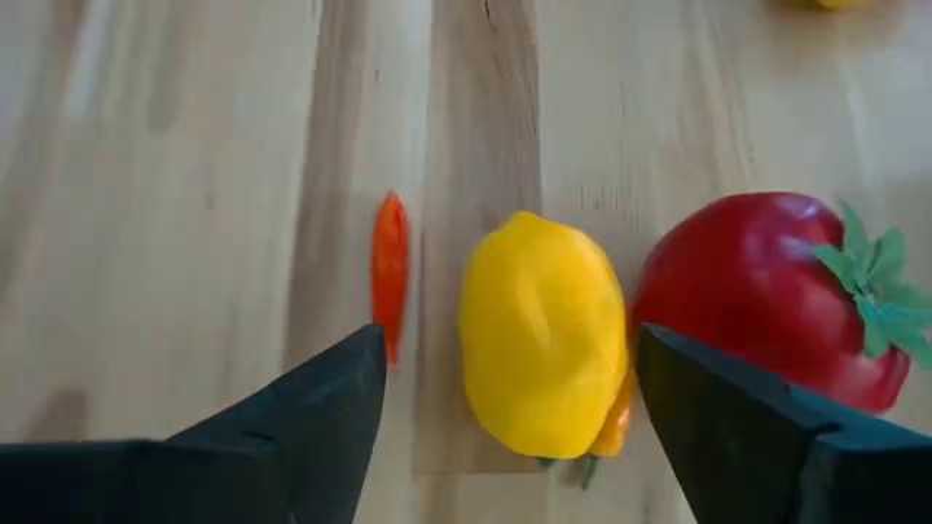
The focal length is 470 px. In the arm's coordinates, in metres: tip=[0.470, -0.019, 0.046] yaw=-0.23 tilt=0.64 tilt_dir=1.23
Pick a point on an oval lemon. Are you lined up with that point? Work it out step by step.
Oval lemon: pixel (542, 334)
Spot straight below the gripper: (512, 347)
Error right in the image ≈ 0.007 m
Error up in the image ≈ 0.004 m
Image right, in the arm's axes = (cos(yaw), sin(yaw)) = (cos(-0.23), sin(-0.23)) = (0.974, -0.228)
Image up, in the arm's axes = (-sin(yaw), cos(yaw)) = (0.228, 0.974)
Move = error right * image right + error up * image up = 0.007 * (0.974, -0.228) + 0.004 * (0.228, 0.974) = (0.008, 0.002) m
Goal = tip + move = (0.470, -0.019) + (0.008, 0.002) = (0.478, -0.017) m
Length of the move = sqrt(0.008^2 + 0.002^2) = 0.008 m
Lined up (within 0.02 m)? 0.008 < 0.02, so yes
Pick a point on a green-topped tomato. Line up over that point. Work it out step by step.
Green-topped tomato: pixel (769, 297)
Spot straight below the gripper: (512, 347)
Error right in the image ≈ 0.057 m
Error up in the image ≈ 0.010 m
Image right, in the arm's axes = (cos(yaw), sin(yaw)) = (cos(-0.23), sin(-0.23)) = (0.974, -0.228)
Image up, in the arm's axes = (-sin(yaw), cos(yaw)) = (0.228, 0.974)
Move = error right * image right + error up * image up = 0.057 * (0.974, -0.228) + 0.010 * (0.228, 0.974) = (0.058, -0.003) m
Goal = tip + move = (0.470, -0.019) + (0.058, -0.003) = (0.528, -0.022) m
Length of the move = sqrt(0.058^2 + (-0.003)^2) = 0.058 m
Already lined up (within 0.02 m)? 0.058 >= 0.02, so no
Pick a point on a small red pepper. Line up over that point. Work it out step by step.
Small red pepper: pixel (389, 274)
Spot straight below the gripper: (512, 347)
Error right in the image ≈ -0.035 m
Error up in the image ≈ 0.027 m
Image right, in the arm's axes = (cos(yaw), sin(yaw)) = (cos(-0.23), sin(-0.23)) = (0.974, -0.228)
Image up, in the arm's axes = (-sin(yaw), cos(yaw)) = (0.228, 0.974)
Move = error right * image right + error up * image up = -0.035 * (0.974, -0.228) + 0.027 * (0.228, 0.974) = (-0.028, 0.034) m
Goal = tip + move = (0.470, -0.019) + (-0.028, 0.034) = (0.442, 0.015) m
Length of the move = sqrt((-0.028)^2 + 0.034^2) = 0.044 m
Already lined up (within 0.02 m)? 0.044 >= 0.02, so no
